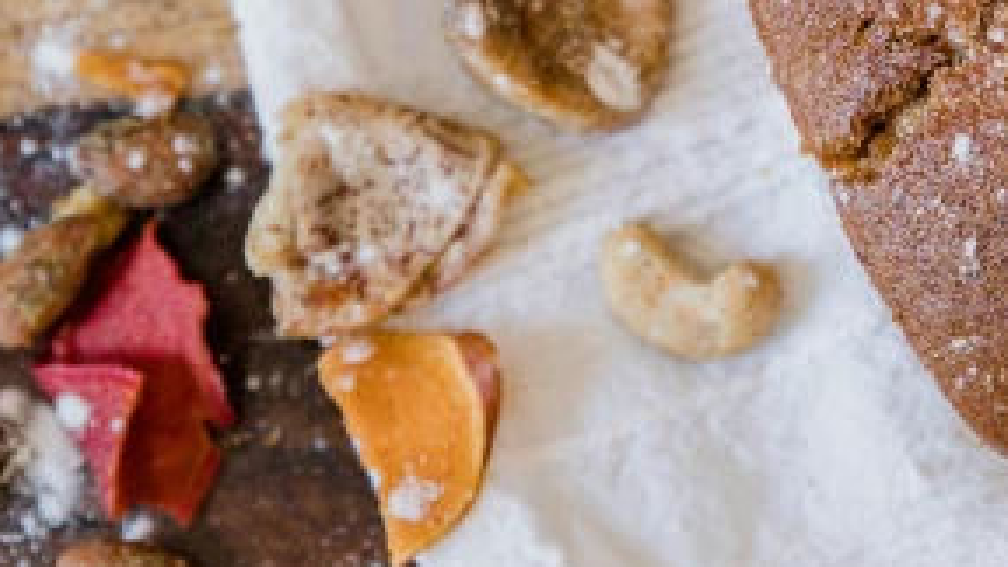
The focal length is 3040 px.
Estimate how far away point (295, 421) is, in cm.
44.1
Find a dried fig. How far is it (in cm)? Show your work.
Position in the image: (372, 211)
Endpoints: (260, 274), (491, 138)
Size in pixels = √((491 - 260)² + (274 - 138)²) = 268 px
Actual size ≈ 3.8 cm
Depth = focal length × actual size / size in pixels = 3040 × 3.8 / 268 = 43.1 cm
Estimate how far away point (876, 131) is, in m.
0.389
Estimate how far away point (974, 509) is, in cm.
42.8
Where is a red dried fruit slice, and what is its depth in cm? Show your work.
Position in the image: (159, 376)
Endpoints: (127, 246), (176, 519)
Size in pixels = √((176 - 127)² + (519 - 246)²) = 277 px
Actual size ≈ 4.0 cm
Depth = focal length × actual size / size in pixels = 3040 × 4.0 / 277 = 43.9 cm
